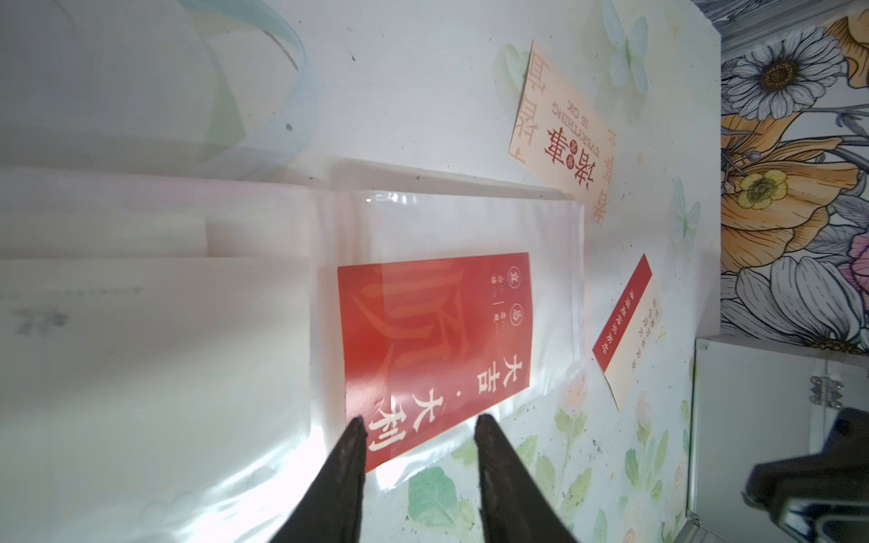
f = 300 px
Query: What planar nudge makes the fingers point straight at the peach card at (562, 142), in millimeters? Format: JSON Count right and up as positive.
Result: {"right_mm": 117, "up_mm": 57}
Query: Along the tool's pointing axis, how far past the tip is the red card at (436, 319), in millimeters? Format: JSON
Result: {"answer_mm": 75}
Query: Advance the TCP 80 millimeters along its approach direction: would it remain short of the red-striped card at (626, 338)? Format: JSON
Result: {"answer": true}
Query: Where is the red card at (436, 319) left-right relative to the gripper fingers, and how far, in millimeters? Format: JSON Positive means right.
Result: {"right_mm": 6}
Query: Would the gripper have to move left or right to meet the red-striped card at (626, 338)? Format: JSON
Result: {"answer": "right"}
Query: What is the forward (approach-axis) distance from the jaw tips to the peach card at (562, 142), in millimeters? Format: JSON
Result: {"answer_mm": 212}
